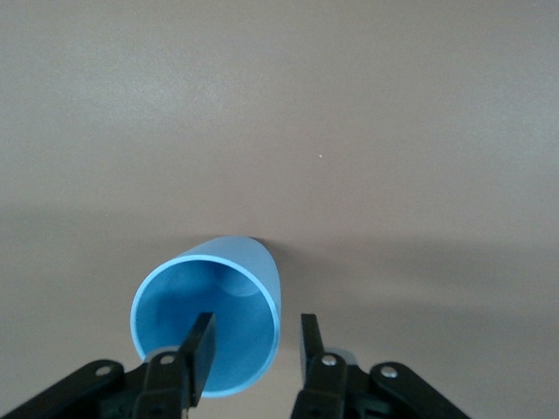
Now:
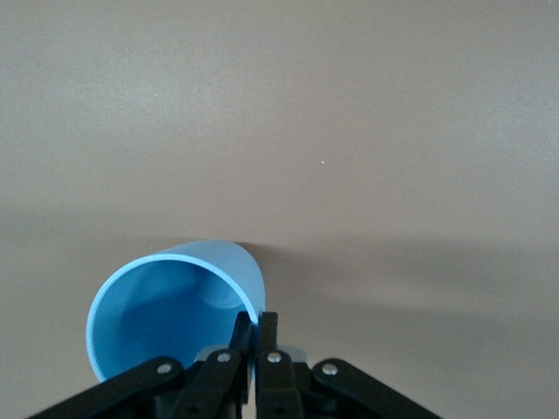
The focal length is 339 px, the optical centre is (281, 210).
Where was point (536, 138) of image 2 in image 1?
[521, 133]
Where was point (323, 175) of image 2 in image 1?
[321, 168]
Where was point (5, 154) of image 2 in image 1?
[19, 147]
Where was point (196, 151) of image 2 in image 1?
[201, 145]
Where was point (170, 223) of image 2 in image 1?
[176, 214]
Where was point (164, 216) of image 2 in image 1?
[170, 207]
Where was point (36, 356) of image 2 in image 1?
[48, 340]
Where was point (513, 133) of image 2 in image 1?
[499, 129]
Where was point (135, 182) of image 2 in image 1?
[143, 174]
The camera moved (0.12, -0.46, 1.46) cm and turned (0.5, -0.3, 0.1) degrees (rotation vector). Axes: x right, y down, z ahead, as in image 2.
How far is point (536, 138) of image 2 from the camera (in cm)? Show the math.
Match in image 1: (521, 133)
Lens distortion: small
Without the rotation = (521, 133) rotated by (-0.5, 0.3, -0.1) degrees = (523, 135)
Disparity in x = 523 − 536 = -13 px
Pixels from centre = 523 − 281 = 242 px
Depth = (focal length × move right − pixels from centre × move ahead) / disparity = (339 × 0.12 − 242 × 1.46) / (-13) = (40.68 − 353.32) / (-13) = -312.64 / (-13) = 24.0 cm
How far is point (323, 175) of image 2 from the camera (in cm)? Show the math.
Match in image 1: (321, 168)
Lens distortion: small
Without the rotation = (321, 168) rotated by (-0.5, 0.3, -0.1) degrees = (323, 171)
Disparity in y = 171 − 175 = -4 px, too small to triangulate
Depth ≈ 24.9 cm
